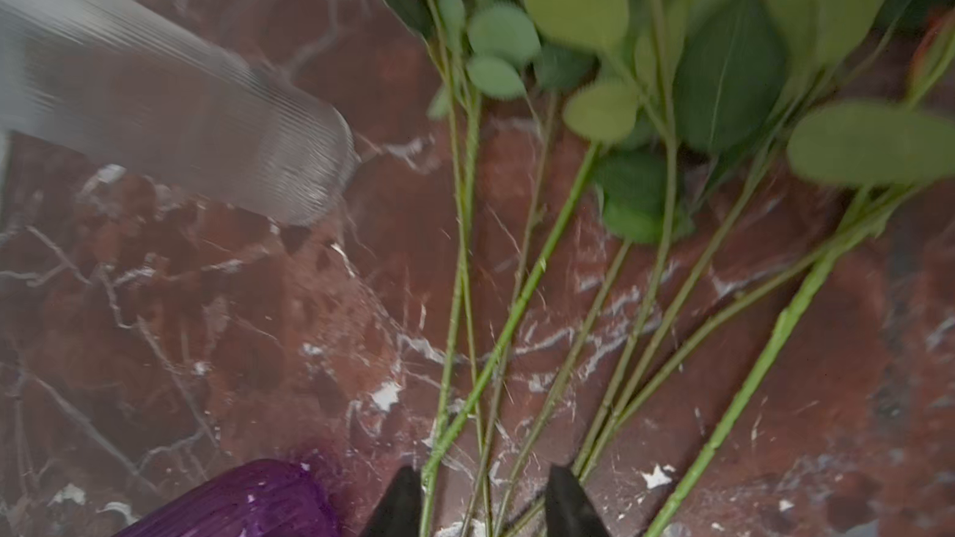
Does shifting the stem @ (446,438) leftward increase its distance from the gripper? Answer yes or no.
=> yes
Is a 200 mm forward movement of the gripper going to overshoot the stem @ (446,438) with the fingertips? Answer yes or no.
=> yes
